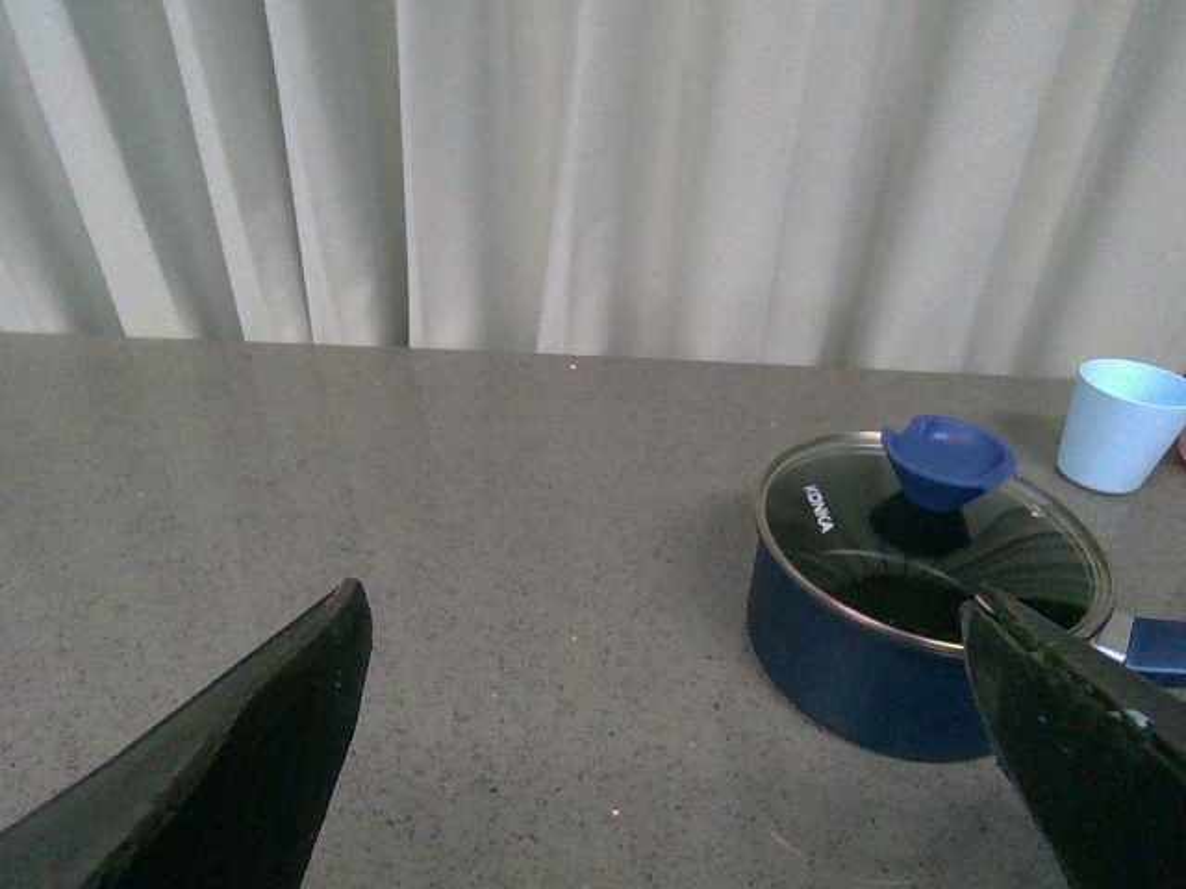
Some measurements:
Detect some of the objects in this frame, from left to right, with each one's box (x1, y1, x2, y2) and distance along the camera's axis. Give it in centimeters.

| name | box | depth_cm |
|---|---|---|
| white curtain | [0, 0, 1186, 376] | 64.3 |
| dark blue cooking pot | [747, 433, 1186, 761] | 32.8 |
| light blue plastic cup | [1056, 359, 1186, 495] | 51.7 |

